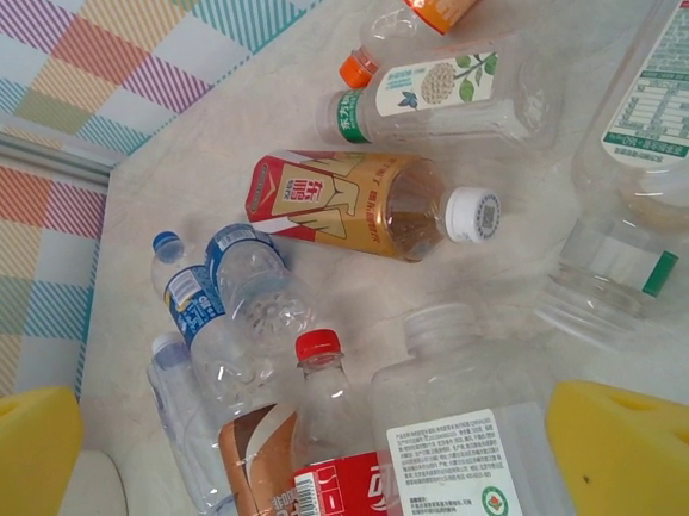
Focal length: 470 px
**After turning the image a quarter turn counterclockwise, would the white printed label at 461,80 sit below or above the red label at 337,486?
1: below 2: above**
2

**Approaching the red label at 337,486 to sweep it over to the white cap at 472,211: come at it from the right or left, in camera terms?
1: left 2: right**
1

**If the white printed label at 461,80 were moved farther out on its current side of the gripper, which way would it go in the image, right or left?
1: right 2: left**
1

